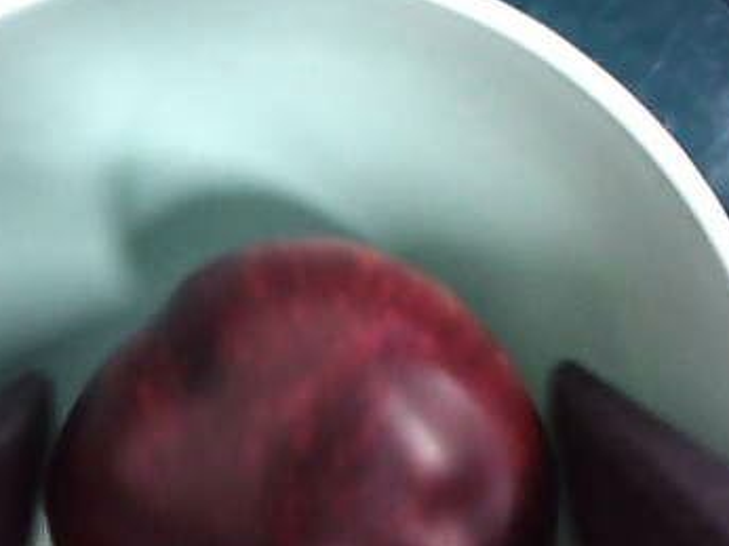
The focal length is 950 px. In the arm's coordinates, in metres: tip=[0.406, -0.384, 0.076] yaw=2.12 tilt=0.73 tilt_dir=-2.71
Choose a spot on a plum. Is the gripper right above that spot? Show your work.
Plum: at (300, 469)
Going straight down, the gripper lands at: (312, 393)
Offset right in the picture ≈ -0.005 m
Offset up in the picture ≈ -0.011 m
Picture right, in the arm's axes = (cos(yaw), sin(yaw)) = (cos(2.12), sin(2.12)) = (-0.522, 0.853)
Picture up, in the arm's axes = (-sin(yaw), cos(yaw)) = (-0.853, -0.522)
Move = offset right * picture right + offset up * picture up = -0.005 * (-0.522, 0.853) + (-0.011) * (-0.853, -0.522) = (0.012, 0.001) m
New position = tip + move = (0.406, -0.384) + (0.012, 0.001) = (0.418, -0.383) m
Distance to move = sqrt(0.012^2 + 0.001^2) = 0.012 m
Lined up (within 0.02 m)? 0.012 < 0.02, so yes
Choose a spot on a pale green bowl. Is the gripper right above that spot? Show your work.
Pale green bowl: at (247, 79)
Going straight down, the gripper lands at: (312, 393)
Offset right in the picture ≈ -0.010 m
Offset up in the picture ≈ 0.046 m
Picture right, in the arm's axes = (cos(yaw), sin(yaw)) = (cos(2.12), sin(2.12)) = (-0.522, 0.853)
Picture up, in the arm's axes = (-sin(yaw), cos(yaw)) = (-0.853, -0.522)
Move = offset right * picture right + offset up * picture up = -0.010 * (-0.522, 0.853) + 0.046 * (-0.853, -0.522) = (-0.034, -0.033) m
New position = tip + move = (0.406, -0.384) + (-0.034, -0.033) = (0.372, -0.417) m
Distance to move = sqrt((-0.034)^2 + (-0.033)^2) = 0.047 m
Lined up (within 0.02 m)? 0.047 >= 0.02, so no
